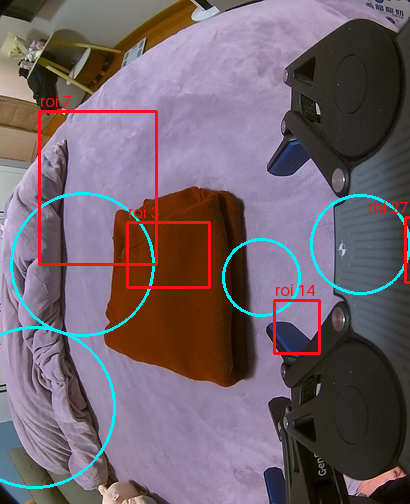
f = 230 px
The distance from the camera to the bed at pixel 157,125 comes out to 341 mm.
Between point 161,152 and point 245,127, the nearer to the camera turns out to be point 245,127.
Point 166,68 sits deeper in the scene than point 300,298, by 108 mm.
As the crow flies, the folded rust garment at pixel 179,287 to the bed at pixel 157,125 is 268 mm.
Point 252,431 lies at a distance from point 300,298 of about 210 mm.
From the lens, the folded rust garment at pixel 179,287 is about 255 mm away.
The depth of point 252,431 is 254 mm.
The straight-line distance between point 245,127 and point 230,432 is 422 mm.
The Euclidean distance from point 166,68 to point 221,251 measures 362 mm.
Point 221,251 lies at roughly 244 mm from the camera.
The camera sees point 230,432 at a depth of 274 mm.
